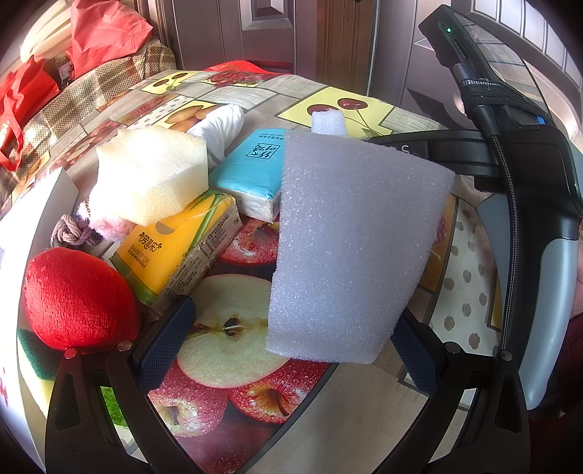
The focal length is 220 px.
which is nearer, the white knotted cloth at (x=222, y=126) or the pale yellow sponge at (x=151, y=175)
the pale yellow sponge
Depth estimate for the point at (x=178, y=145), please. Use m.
0.106m
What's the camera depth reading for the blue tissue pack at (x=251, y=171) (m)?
0.124m
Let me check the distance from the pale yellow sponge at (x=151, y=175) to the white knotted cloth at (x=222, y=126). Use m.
0.090m
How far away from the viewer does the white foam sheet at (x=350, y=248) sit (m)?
0.062m
